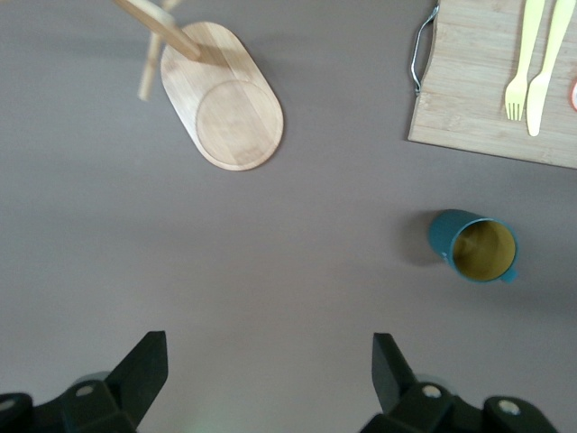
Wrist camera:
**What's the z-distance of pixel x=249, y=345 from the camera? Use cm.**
I'd say 57.5 cm.

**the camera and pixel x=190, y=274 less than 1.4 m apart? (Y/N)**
Y

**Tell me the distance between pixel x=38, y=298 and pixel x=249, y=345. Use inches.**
Straight line: 14.6 in.

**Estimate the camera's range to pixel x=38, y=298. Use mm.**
About 591 mm from the camera.

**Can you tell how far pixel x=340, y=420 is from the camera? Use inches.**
I'd estimate 23.0 in.

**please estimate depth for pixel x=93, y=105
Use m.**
Pixel x=93, y=105 sits about 0.528 m away.

